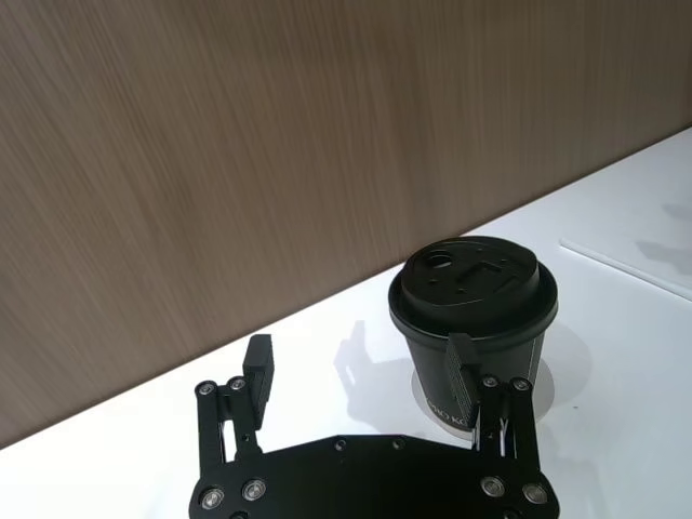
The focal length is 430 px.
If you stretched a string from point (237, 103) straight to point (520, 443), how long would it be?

around 29.5cm

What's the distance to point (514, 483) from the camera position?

around 10.7cm

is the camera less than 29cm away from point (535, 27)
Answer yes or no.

no

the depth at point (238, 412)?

around 14.5cm

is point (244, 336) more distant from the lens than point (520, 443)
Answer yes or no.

yes

